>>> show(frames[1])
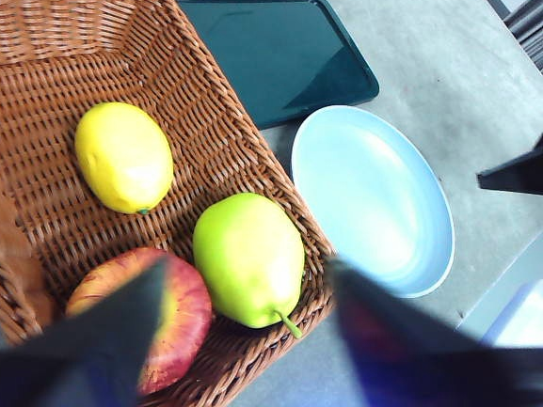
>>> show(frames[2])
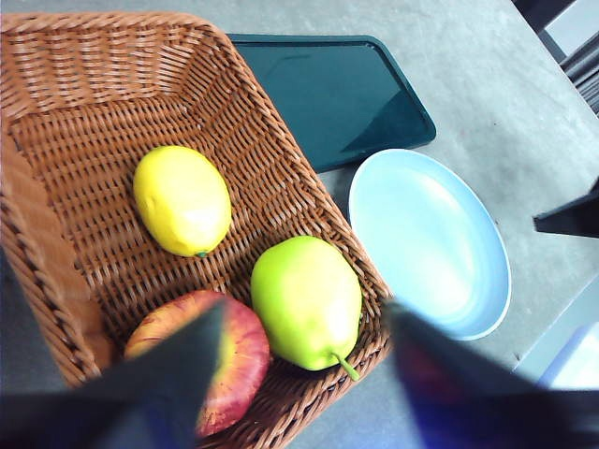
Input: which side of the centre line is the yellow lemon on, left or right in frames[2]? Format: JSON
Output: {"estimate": "left"}
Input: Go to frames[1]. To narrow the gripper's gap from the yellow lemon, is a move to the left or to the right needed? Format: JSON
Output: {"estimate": "left"}
